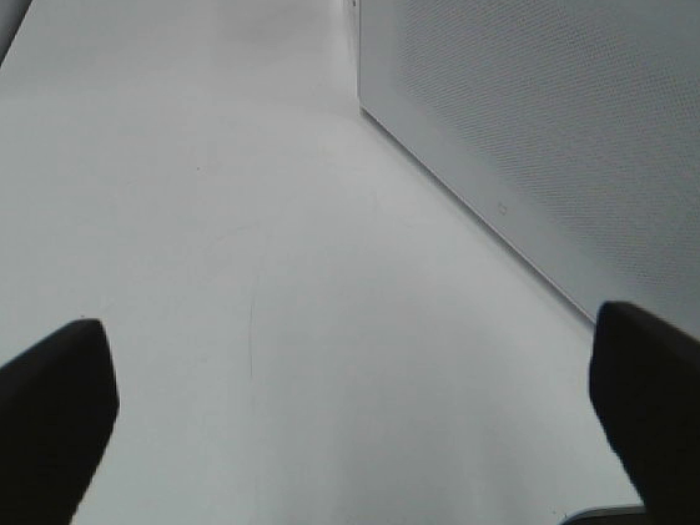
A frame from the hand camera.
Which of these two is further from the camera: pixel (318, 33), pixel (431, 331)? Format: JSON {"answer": "pixel (318, 33)"}
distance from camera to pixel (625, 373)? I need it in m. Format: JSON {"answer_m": 0.112}
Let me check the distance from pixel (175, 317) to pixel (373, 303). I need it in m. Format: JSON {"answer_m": 0.133}
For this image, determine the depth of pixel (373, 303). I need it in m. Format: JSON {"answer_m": 0.422}
